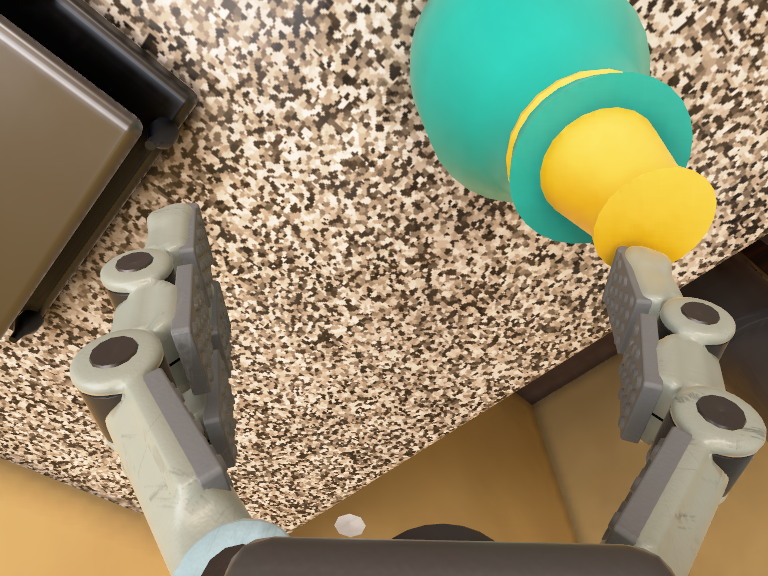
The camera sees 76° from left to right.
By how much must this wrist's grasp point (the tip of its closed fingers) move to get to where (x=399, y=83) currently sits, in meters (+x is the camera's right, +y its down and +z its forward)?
(0.002, -0.132, 0.184)

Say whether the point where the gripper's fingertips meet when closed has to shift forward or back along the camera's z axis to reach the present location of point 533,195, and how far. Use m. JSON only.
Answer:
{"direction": "forward", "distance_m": 0.026}

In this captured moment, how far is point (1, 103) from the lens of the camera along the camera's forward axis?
0.865ft

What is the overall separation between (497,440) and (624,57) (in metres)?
1.438

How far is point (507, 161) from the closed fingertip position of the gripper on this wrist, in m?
0.063

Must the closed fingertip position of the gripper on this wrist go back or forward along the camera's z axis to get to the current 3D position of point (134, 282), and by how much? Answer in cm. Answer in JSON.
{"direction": "back", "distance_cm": 4.1}

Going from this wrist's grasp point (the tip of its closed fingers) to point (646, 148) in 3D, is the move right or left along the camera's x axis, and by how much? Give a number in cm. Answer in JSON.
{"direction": "right", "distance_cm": 6.5}

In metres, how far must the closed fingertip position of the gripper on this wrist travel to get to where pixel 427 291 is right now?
0.287

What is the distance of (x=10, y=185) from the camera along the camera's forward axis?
0.954 ft

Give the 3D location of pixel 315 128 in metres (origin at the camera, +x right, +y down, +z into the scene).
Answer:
(-0.048, -0.112, 0.346)

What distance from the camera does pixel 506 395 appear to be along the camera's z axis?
1.683ft

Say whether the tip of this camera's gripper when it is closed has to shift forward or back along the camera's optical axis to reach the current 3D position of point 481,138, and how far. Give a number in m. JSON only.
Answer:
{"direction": "forward", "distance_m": 0.054}

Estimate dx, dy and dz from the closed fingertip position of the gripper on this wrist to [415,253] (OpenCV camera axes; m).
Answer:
(0.017, -0.023, 0.263)

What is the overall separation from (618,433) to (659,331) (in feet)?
5.435

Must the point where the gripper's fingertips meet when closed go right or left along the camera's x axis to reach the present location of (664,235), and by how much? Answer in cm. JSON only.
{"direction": "right", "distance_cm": 6.9}

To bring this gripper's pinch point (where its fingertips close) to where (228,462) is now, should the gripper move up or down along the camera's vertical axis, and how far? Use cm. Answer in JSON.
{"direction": "down", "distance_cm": 4.6}

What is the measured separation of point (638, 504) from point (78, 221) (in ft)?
1.105

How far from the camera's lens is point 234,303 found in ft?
1.427

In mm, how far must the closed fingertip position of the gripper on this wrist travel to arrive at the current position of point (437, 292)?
289

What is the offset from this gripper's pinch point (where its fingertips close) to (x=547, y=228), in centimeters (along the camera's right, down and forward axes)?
(5.1, -1.6, 3.4)
